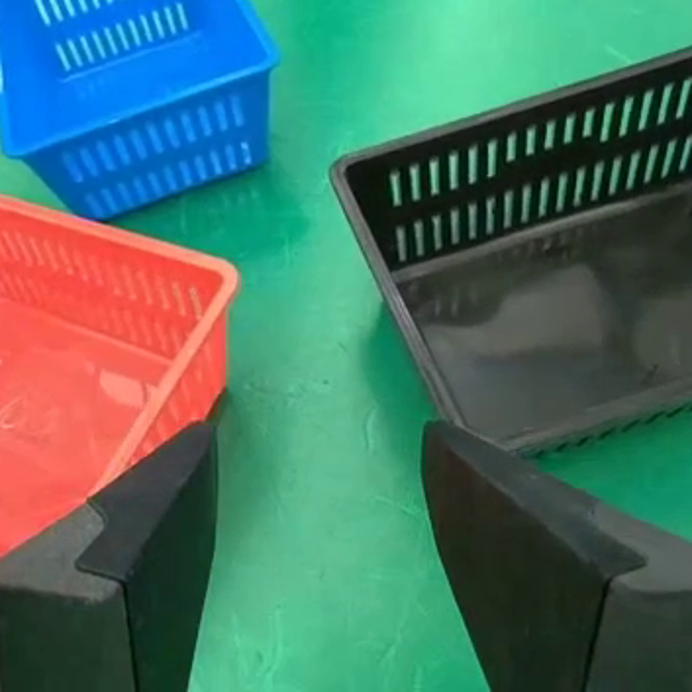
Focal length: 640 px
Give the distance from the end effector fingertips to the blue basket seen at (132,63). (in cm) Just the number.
32.0
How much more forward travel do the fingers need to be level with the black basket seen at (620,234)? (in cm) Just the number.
14.0
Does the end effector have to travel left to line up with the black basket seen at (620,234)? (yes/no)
No
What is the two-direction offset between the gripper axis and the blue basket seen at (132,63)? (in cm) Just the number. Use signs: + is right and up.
[-8.5, 8.4]
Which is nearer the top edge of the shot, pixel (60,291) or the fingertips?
Pixel (60,291)
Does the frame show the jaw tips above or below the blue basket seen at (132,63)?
Below
